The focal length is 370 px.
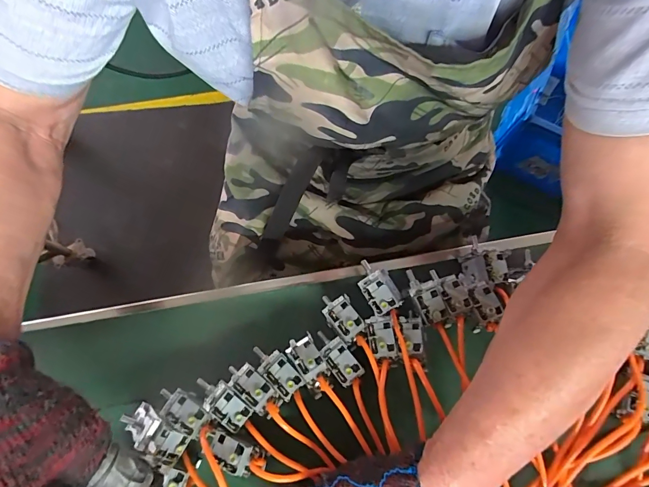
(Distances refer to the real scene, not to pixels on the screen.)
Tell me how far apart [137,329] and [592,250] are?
405 millimetres

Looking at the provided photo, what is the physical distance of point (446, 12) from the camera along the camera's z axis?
0.733ft

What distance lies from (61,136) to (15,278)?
5.47 inches

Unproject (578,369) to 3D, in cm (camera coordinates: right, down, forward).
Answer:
(15.3, 7.6, 22.4)

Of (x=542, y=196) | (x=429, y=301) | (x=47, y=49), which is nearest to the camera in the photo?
(x=47, y=49)

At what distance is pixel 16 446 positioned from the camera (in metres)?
0.196

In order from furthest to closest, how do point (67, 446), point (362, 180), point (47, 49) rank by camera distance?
point (362, 180)
point (47, 49)
point (67, 446)

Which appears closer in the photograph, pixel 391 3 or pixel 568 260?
pixel 391 3

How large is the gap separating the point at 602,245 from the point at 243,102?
0.303 m

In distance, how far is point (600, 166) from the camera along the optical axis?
0.225m

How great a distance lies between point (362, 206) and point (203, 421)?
29.4 centimetres

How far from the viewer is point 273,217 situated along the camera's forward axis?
0.448m

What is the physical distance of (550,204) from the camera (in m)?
1.089

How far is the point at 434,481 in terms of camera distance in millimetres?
245

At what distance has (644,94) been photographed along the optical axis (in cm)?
19.6

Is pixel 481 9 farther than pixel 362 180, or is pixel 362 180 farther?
pixel 362 180

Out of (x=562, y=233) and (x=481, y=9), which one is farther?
(x=562, y=233)

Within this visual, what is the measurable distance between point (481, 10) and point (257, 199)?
32.7 cm

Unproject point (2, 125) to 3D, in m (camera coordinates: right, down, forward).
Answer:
(-0.241, -0.088, 0.277)

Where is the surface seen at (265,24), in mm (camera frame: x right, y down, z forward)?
(-38, -142, 240)

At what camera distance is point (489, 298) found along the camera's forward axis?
34.1 cm

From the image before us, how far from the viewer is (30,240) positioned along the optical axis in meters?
0.273

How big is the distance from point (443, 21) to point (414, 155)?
204 millimetres
